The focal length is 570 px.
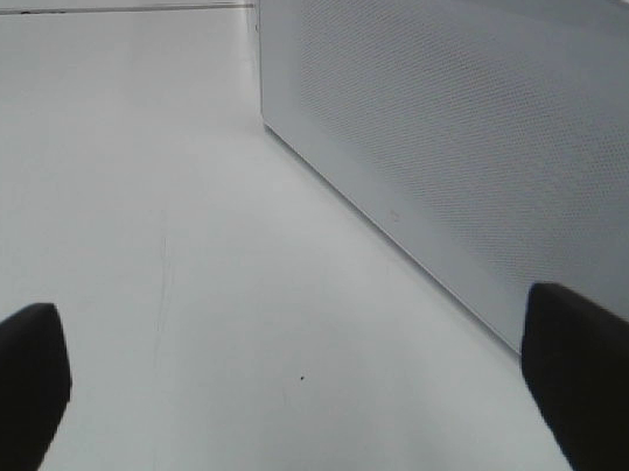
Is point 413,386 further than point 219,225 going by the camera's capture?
No

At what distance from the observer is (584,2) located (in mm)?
237

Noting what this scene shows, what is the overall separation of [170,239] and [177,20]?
329 millimetres

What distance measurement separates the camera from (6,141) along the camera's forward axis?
52.0 cm

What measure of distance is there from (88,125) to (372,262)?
11.91 inches

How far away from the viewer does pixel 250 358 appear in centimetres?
39.6

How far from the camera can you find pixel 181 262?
1.454ft

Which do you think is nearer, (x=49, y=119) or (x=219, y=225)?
(x=219, y=225)

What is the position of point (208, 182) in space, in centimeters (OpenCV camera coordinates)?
(-9.3, -4.6, 49.8)

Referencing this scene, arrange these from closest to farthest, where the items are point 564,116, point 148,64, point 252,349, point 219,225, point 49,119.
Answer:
1. point 564,116
2. point 252,349
3. point 219,225
4. point 49,119
5. point 148,64

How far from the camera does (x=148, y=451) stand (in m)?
0.356

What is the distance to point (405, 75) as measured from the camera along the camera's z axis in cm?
34.7

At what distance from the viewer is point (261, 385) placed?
38.5cm

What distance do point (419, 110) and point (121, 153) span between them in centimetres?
29.0

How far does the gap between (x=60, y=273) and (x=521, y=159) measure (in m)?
0.333

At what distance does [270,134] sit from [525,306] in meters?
0.280

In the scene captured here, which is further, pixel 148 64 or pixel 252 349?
pixel 148 64

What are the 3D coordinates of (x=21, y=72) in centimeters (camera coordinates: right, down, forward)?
(-30.5, -16.9, 58.6)

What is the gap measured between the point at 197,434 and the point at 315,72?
0.262m

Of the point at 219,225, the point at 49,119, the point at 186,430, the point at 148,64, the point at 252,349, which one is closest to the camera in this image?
the point at 186,430

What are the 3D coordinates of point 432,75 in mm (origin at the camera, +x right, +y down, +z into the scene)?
(68, -92, 329)

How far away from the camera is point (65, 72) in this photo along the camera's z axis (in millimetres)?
588

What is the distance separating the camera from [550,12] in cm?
25.1
